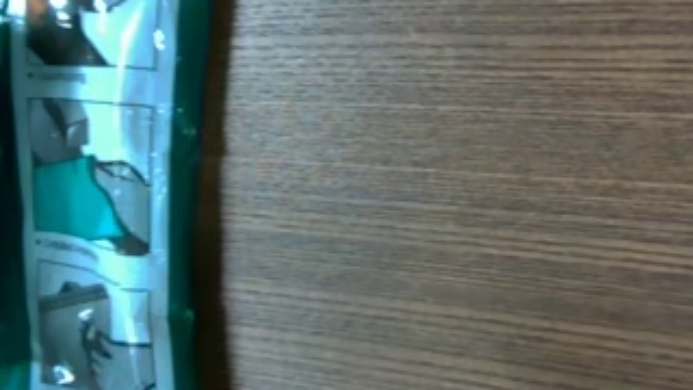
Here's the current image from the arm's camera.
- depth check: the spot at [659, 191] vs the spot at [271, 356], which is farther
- the spot at [271, 356]
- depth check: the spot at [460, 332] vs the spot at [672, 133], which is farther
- the spot at [460, 332]
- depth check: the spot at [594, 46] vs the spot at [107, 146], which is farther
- the spot at [107, 146]
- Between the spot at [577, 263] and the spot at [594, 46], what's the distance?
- ~4.8 cm
